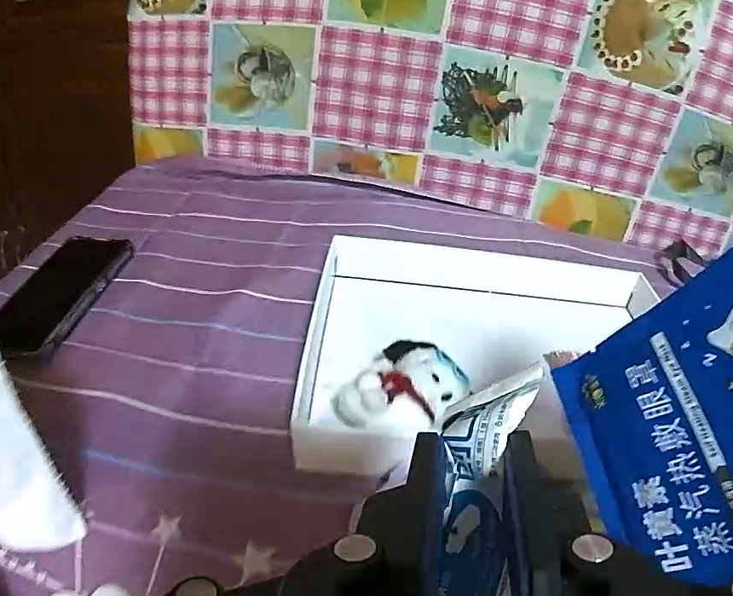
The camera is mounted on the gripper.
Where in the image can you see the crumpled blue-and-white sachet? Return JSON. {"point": [471, 534]}
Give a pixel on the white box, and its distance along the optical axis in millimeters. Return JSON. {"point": [373, 269], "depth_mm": 424}
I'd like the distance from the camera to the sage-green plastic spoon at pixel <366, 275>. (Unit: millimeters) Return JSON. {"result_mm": null}
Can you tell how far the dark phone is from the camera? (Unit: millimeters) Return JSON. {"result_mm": 367}
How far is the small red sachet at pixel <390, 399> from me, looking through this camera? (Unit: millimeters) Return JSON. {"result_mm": null}
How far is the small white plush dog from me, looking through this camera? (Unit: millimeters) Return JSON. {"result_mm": 283}
